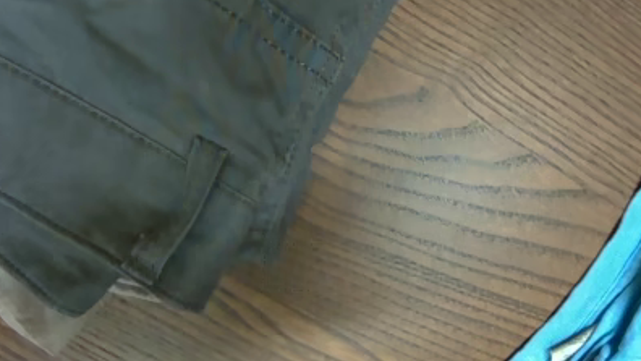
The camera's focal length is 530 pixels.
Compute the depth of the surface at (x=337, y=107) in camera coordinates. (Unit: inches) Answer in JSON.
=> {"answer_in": 9.5}
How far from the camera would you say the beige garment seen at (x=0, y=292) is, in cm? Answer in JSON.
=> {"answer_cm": 21.9}
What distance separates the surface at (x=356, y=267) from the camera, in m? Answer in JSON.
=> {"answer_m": 0.248}
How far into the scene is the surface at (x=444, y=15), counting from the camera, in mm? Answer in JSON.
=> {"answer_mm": 242}
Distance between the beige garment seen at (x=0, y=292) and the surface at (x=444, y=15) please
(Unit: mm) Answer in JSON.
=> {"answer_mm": 222}
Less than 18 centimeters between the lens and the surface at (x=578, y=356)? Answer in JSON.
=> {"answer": false}
